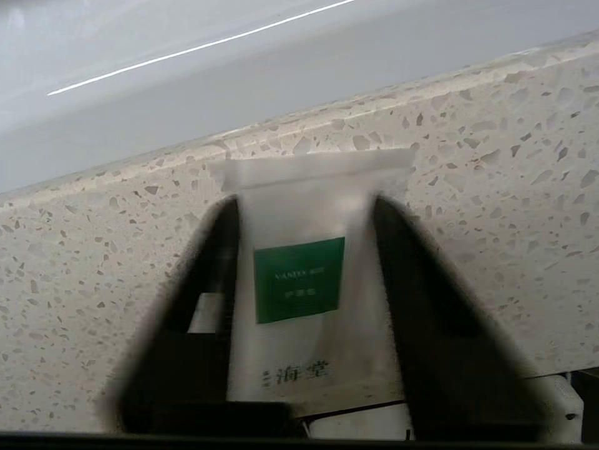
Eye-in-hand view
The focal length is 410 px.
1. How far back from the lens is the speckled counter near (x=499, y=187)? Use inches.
The speckled counter near (x=499, y=187) sits about 5.1 inches away.
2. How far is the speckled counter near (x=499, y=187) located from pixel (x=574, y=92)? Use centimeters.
Around 3.2 centimeters.
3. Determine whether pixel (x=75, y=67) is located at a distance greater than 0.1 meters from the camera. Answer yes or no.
Yes
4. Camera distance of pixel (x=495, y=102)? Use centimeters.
Approximately 11.8 centimeters.
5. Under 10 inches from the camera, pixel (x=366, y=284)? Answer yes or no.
Yes
